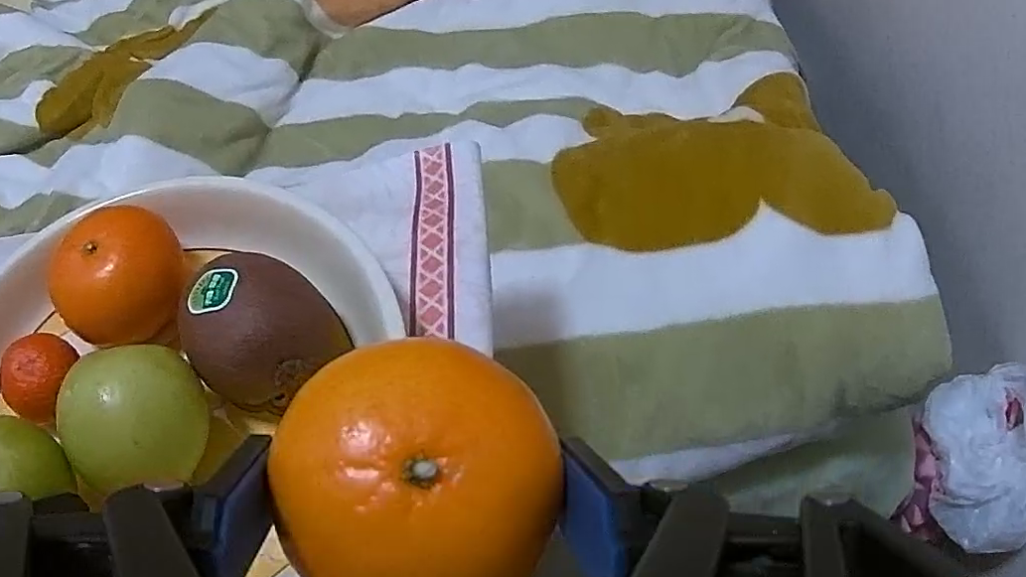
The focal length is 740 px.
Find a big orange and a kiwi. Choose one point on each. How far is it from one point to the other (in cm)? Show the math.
Big orange: pixel (415, 464), depth ≈ 11.3 cm
Kiwi: pixel (255, 330), depth ≈ 24.5 cm
Difference across the image ≈ 5.3 cm
Depth difference = 24.5 − 11.3 = 13.2 cm
Straight-line distance = √(difference across the image² + depth difference²) = √(5.3² + 13.2²) = 14.2 cm
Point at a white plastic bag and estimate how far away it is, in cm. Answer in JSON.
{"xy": [995, 428], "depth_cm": 46.1}
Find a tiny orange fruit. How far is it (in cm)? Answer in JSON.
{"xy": [117, 271], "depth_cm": 26.7}
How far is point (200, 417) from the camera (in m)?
0.236
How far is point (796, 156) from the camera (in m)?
0.417
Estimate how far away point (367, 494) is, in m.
0.112
